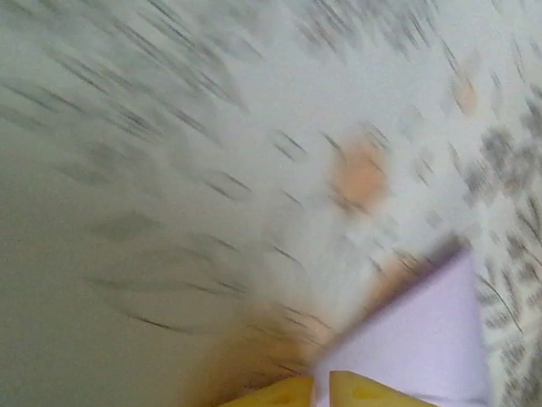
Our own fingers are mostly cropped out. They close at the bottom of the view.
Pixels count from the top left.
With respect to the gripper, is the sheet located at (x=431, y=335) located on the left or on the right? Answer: Pretty sure it's right.
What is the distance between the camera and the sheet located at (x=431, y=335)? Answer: The camera is 12.3 cm from the sheet located at (x=431, y=335).
